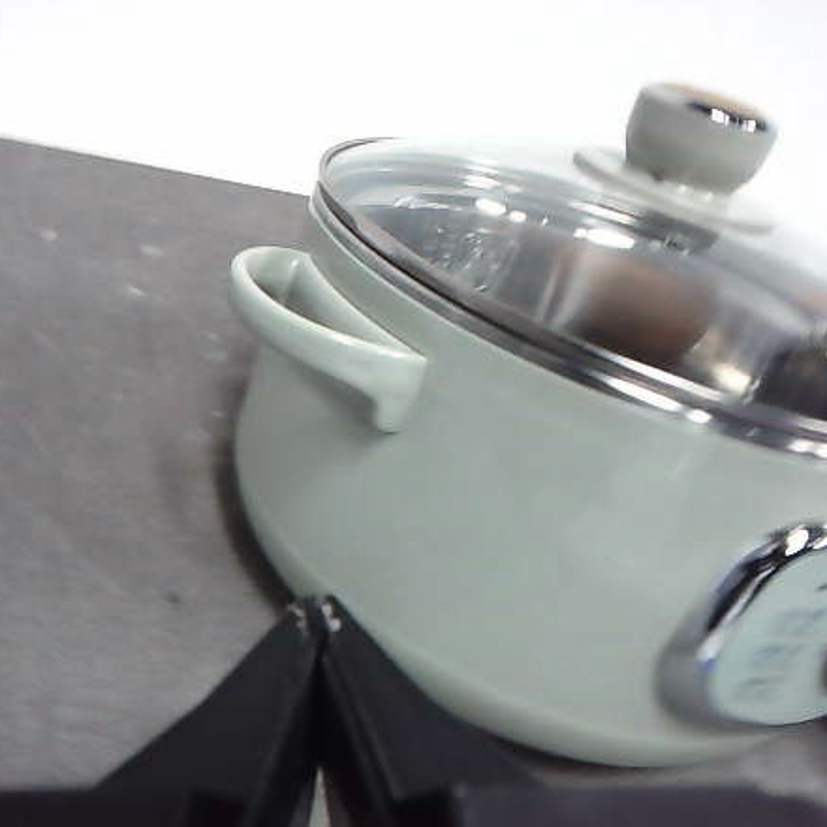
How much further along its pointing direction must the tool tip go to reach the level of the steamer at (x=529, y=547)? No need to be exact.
About 0.09 m.
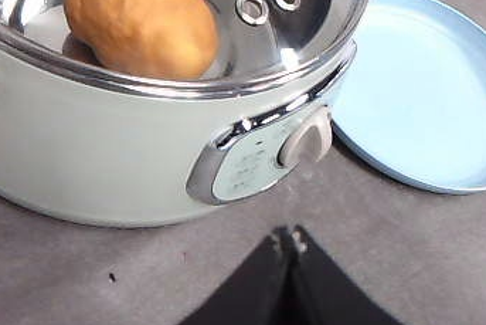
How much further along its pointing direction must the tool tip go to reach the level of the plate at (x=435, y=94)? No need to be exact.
About 0.37 m.
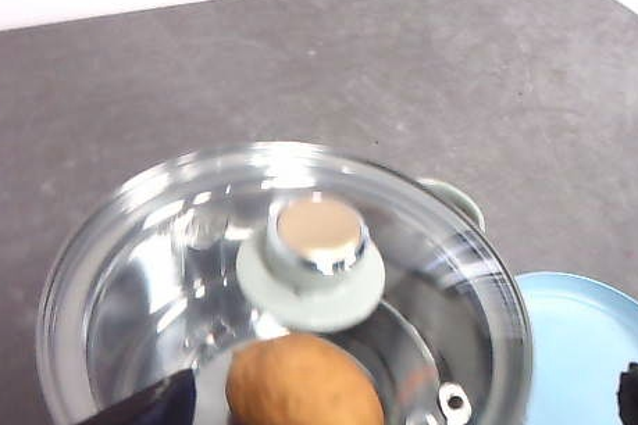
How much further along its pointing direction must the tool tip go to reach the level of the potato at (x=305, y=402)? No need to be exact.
About 0.17 m.
